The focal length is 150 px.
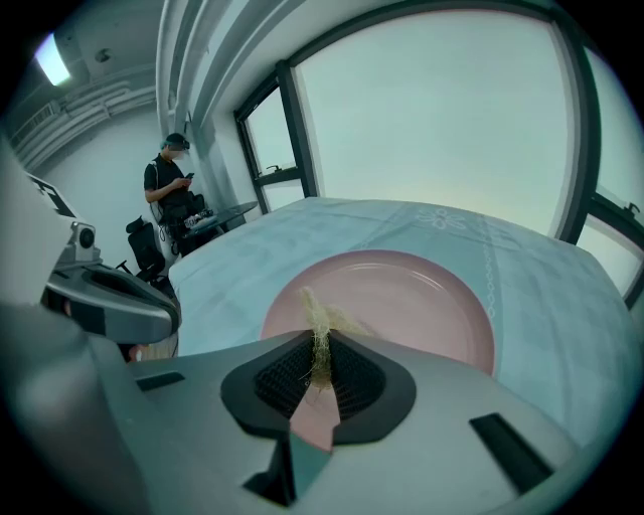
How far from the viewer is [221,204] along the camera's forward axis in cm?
212.2

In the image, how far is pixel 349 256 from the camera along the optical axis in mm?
259

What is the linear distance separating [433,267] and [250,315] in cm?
29.8

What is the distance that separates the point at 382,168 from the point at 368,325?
0.940 metres

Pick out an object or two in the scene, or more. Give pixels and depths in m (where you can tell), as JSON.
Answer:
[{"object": "plate", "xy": [403, 303], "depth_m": 0.195}, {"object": "person", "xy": [173, 192]}]

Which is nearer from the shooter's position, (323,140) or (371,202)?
(371,202)

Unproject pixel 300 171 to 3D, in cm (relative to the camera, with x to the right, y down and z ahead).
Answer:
(-17.3, -68.6, 114.1)

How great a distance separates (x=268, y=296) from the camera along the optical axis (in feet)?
0.828

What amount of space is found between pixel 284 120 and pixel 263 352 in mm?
1571

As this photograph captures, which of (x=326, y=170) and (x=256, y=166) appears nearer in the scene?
(x=326, y=170)

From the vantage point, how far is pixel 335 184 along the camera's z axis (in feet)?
3.661

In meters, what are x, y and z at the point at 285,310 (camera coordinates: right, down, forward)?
(-0.049, 0.074, 0.195)

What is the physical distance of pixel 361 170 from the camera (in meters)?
0.915

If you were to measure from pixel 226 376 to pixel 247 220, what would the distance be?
6.676 ft

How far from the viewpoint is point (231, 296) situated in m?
0.265

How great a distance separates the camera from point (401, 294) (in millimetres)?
206

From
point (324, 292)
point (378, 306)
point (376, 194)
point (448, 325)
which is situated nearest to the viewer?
point (448, 325)

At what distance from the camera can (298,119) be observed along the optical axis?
902mm
